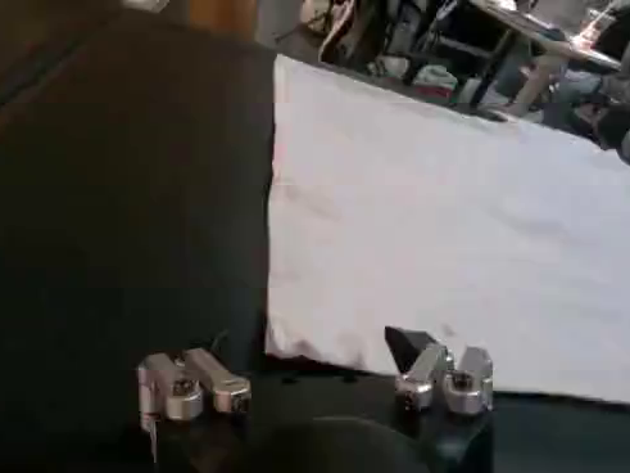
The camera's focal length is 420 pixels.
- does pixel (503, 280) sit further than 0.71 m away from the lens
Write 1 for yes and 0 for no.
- 0
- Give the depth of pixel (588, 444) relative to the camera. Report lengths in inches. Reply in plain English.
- The z-distance from the camera to pixel (588, 444) is 10.4 in.
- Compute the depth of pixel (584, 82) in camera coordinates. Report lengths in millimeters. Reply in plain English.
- Seen from the camera, pixel (584, 82) lies at a depth of 2145 mm.
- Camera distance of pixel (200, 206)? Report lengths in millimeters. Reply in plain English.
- Seen from the camera, pixel (200, 206) lies at a depth of 317 mm.
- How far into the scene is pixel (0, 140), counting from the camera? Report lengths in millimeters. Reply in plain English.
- Pixel (0, 140) lies at roughly 300 mm from the camera.
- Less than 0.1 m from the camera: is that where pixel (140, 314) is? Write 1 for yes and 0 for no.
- 0
